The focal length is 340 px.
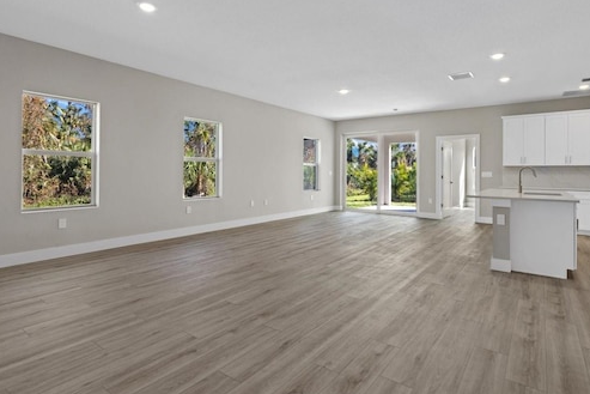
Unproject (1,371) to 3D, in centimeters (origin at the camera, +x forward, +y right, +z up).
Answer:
(204, -169, -100)

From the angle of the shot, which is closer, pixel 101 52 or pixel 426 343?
pixel 426 343

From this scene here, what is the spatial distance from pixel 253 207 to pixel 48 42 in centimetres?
456

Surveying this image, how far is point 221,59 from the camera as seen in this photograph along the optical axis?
481 cm

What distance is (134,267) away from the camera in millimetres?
4175

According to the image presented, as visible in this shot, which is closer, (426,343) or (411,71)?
(426,343)

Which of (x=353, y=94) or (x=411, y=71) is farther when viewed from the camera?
(x=353, y=94)

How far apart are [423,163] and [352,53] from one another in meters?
5.08

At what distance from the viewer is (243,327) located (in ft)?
8.43

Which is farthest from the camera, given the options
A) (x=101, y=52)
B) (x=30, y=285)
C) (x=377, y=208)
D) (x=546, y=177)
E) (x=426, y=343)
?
(x=377, y=208)

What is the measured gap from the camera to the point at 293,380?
1919 mm

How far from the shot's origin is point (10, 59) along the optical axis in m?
4.14

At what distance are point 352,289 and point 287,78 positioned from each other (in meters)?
3.85

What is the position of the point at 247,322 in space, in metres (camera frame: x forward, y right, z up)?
(2.65, -0.36, -0.96)

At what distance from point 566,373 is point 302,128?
302 inches

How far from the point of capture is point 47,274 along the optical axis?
388cm

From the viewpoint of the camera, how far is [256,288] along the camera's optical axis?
11.3ft

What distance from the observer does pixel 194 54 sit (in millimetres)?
4652

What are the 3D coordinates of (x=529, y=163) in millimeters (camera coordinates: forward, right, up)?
(7013, 4950, 718)

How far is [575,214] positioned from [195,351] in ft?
13.2

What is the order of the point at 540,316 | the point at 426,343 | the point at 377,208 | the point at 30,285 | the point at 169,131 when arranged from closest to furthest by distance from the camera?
1. the point at 426,343
2. the point at 540,316
3. the point at 30,285
4. the point at 169,131
5. the point at 377,208

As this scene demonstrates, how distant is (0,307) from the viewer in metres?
2.98

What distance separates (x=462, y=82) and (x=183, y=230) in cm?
561
